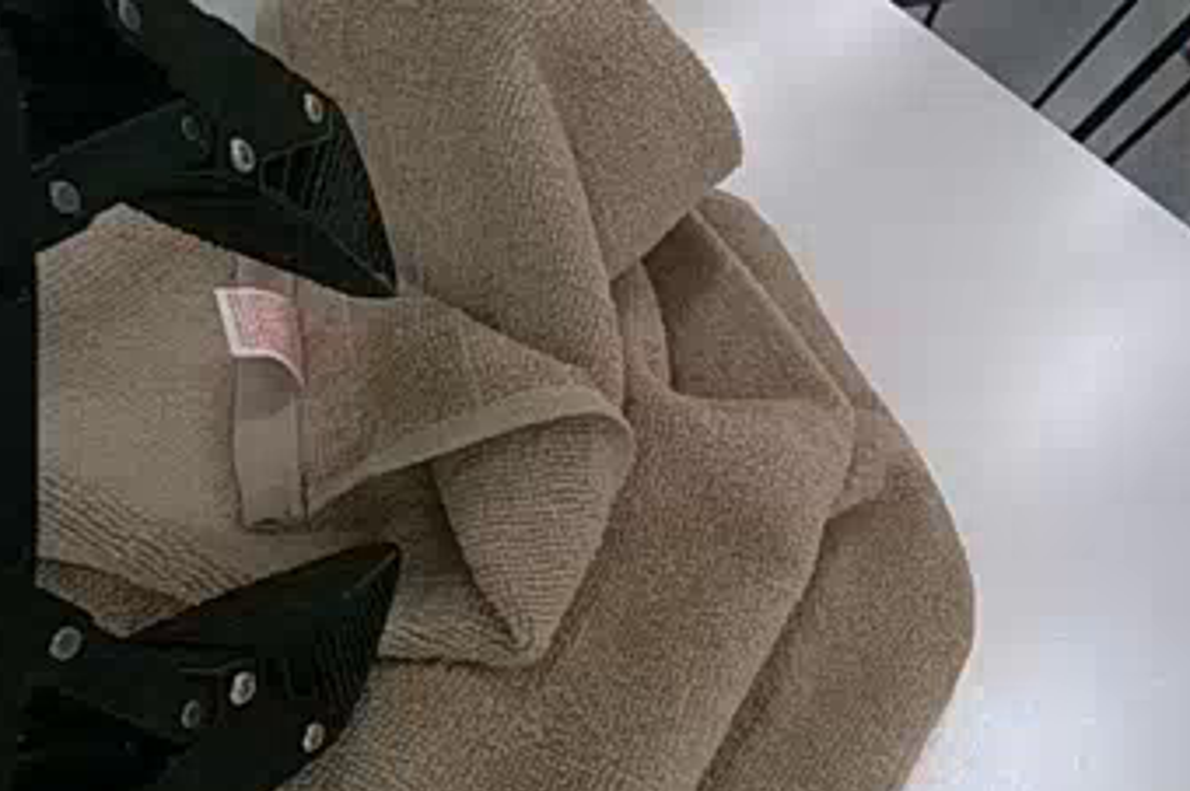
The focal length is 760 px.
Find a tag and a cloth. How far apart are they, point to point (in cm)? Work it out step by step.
Tag: pixel (260, 320), depth ≈ 20.7 cm
Cloth: pixel (593, 418), depth ≈ 19.5 cm
Difference in the image plane ≈ 9.6 cm
Depth difference = 20.7 - 19.5 = 1.2 cm
Straight-line distance = √(difference in the image plane² + depth difference²) = √(9.6² + 1.2²) = 9.7 cm
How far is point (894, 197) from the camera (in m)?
0.436
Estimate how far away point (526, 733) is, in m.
0.177
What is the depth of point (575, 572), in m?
0.190
